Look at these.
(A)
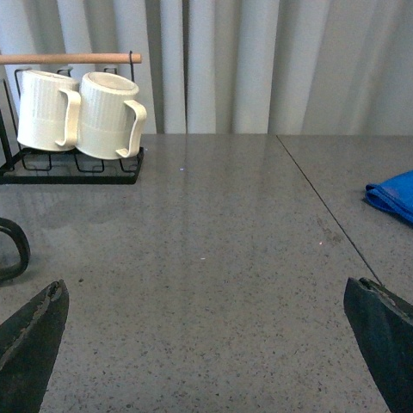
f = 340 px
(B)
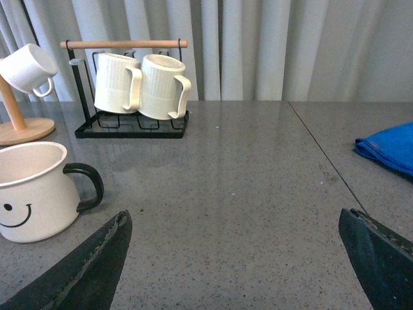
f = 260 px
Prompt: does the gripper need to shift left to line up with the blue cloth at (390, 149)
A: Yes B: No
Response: B: No

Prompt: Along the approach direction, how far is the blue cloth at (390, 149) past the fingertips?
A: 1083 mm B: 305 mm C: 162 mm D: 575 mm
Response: B: 305 mm

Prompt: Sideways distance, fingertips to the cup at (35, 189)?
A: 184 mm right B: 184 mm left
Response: B: 184 mm left

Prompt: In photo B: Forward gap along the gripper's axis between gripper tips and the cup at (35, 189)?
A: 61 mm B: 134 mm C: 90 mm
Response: B: 134 mm

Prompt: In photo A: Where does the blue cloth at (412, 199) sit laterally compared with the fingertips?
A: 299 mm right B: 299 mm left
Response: A: 299 mm right

